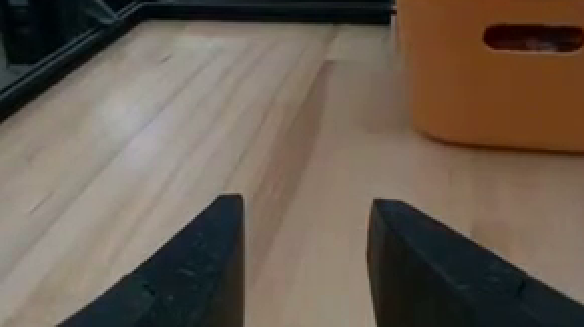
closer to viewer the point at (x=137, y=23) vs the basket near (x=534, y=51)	The basket near (x=534, y=51)
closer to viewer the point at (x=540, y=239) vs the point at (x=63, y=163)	The point at (x=540, y=239)
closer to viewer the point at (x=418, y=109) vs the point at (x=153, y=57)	The point at (x=418, y=109)
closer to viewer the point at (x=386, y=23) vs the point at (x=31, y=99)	The point at (x=31, y=99)
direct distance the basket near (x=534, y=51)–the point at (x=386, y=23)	31.2 cm
